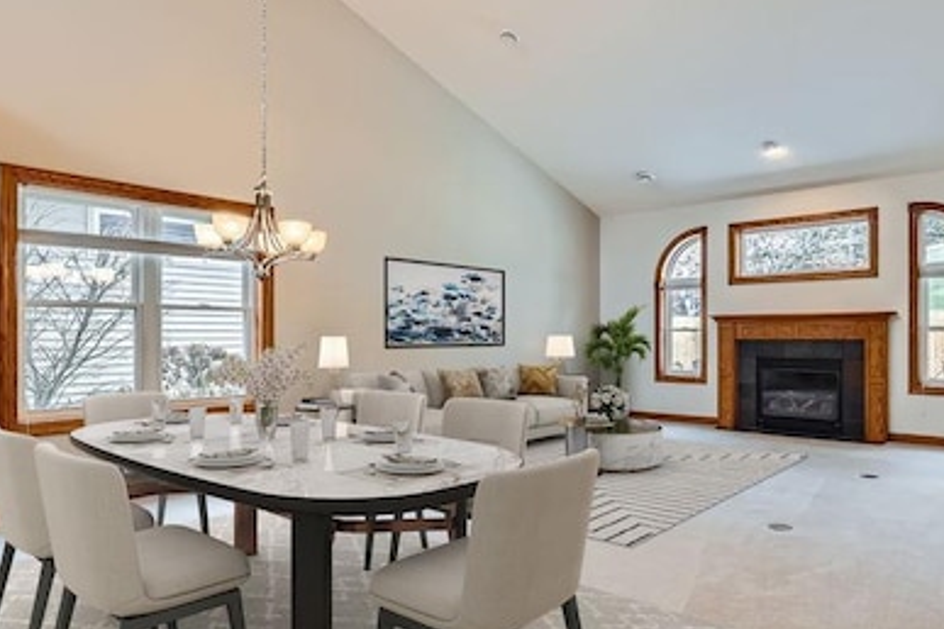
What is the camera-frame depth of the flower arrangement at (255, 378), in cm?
274.0
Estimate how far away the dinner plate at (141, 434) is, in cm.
279.1
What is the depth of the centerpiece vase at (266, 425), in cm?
276.2
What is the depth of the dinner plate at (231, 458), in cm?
231.4
